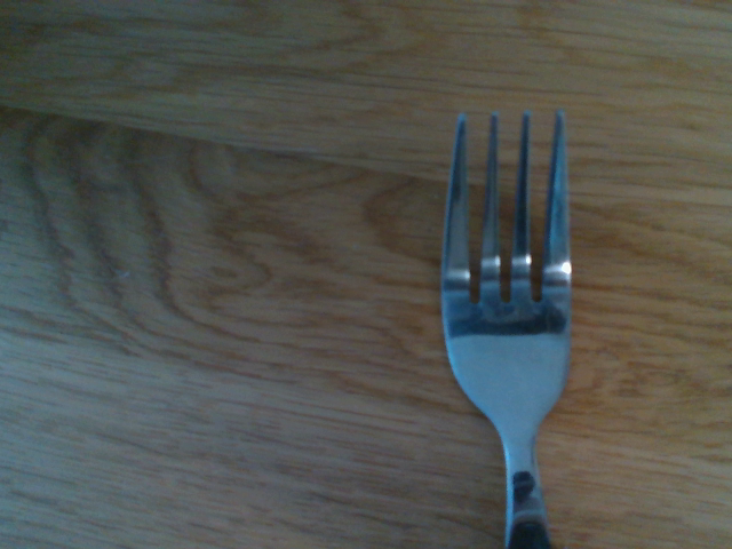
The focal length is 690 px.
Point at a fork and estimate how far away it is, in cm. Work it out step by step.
Pixel: (507, 345)
Opposite edges: (445, 329), (569, 329)
Size in the image = 569 - 445 = 124 px
True size ≈ 2.8 cm
Distance = focal length · true size / size in the image = 690 · 2.8 / 124 = 15.6 cm
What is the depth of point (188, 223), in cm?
16.8
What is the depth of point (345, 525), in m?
0.158
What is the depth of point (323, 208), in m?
0.168
